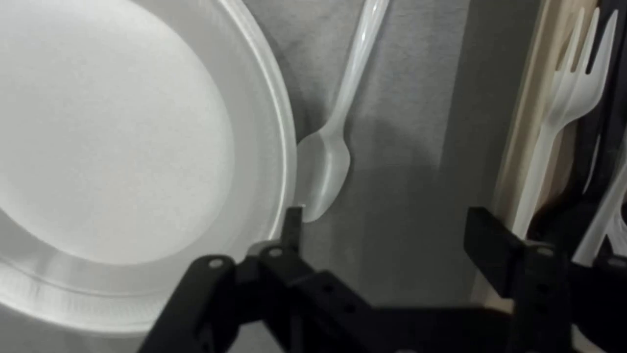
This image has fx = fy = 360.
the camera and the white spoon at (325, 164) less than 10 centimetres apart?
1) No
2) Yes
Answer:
1)
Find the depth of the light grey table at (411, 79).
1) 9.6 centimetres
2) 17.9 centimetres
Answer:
2)
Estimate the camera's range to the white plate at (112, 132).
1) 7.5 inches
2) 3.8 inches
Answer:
1)
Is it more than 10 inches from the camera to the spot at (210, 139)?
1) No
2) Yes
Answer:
1)
